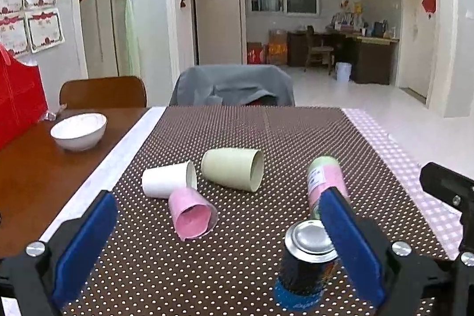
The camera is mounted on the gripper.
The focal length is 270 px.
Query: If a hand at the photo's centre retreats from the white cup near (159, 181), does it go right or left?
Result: right
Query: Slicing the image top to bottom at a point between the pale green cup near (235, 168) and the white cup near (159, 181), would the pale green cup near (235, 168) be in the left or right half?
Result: right
